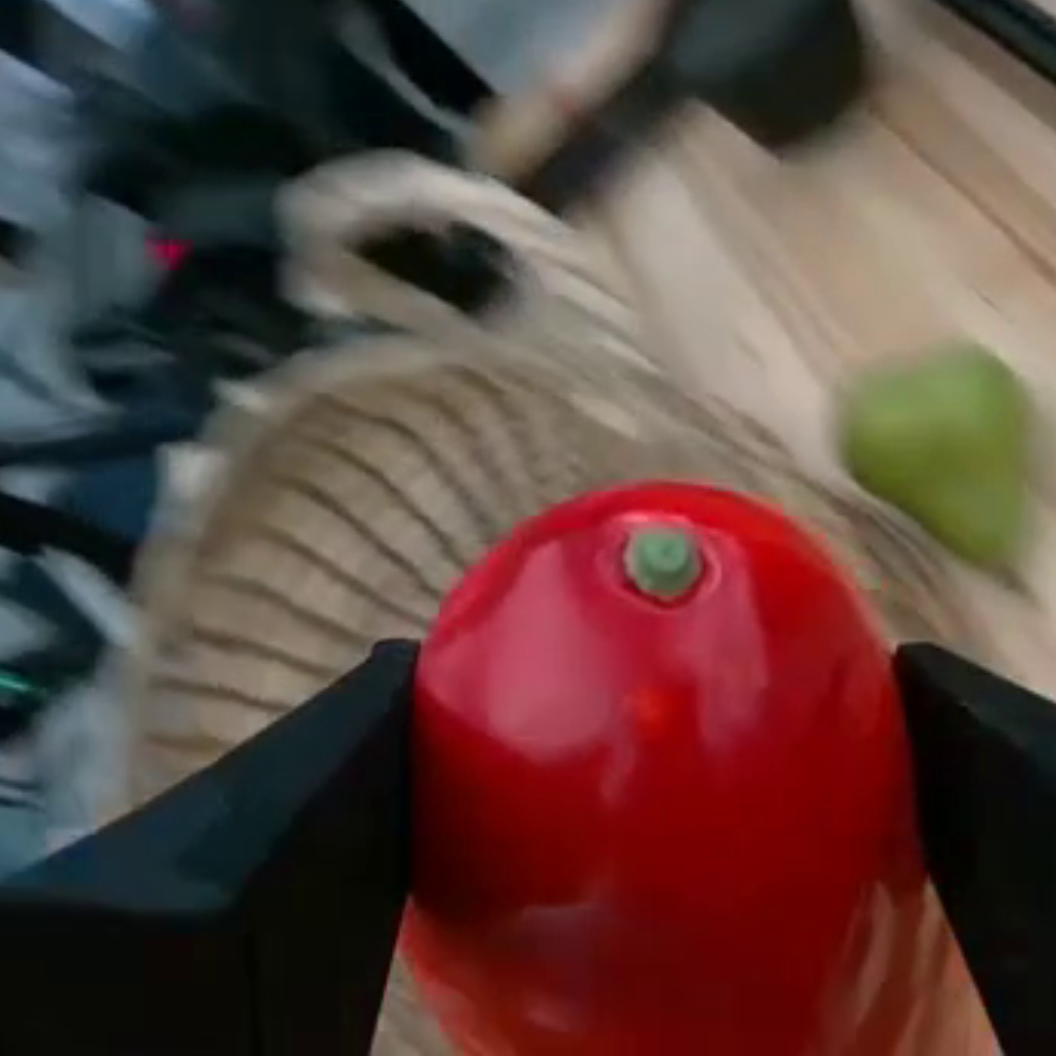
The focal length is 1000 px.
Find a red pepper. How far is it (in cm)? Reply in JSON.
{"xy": [670, 882], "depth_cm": 8.1}
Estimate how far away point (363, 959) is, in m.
0.082
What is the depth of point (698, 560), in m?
0.088
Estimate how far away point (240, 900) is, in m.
0.059
